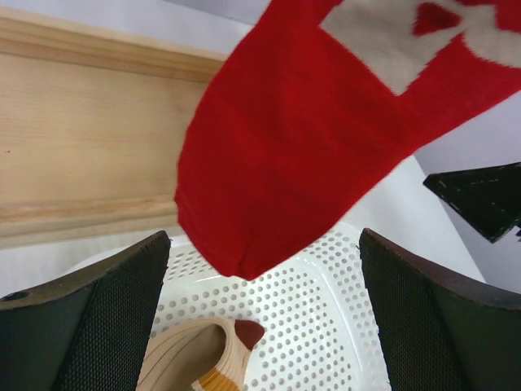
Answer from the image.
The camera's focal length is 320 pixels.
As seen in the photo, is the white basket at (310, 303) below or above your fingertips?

Below.

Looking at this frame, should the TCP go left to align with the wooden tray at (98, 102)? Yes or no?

Yes.

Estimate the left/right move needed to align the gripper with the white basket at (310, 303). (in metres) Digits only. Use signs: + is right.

0.058

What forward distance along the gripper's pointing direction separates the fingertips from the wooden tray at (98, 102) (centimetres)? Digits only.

24.2

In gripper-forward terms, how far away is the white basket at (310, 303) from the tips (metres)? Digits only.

0.068

